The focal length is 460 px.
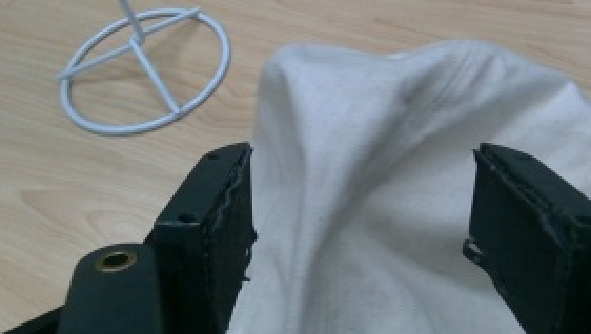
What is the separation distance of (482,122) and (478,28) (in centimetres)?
17.7

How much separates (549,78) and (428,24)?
16.3 cm

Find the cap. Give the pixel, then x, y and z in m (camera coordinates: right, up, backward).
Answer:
(383, 211), at (0.037, -0.018, -0.187)

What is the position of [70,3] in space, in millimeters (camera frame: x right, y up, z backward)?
(-213, 156, -439)

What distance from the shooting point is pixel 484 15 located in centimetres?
34.6

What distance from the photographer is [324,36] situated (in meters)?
0.36

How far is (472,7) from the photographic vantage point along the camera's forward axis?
353 millimetres

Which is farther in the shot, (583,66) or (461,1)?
(461,1)

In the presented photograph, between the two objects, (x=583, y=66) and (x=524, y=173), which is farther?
(x=583, y=66)

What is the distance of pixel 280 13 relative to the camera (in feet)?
1.26

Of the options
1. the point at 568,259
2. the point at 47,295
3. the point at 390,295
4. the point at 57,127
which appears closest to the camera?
the point at 568,259

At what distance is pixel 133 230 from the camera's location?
0.29 metres

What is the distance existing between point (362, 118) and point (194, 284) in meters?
0.11

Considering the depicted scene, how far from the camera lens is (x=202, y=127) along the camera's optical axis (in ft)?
1.07

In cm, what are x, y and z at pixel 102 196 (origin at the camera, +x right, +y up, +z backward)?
(-12.5, -1.9, -30.5)

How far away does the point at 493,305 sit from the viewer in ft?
0.64

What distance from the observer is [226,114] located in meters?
0.33

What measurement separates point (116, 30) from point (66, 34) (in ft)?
0.16
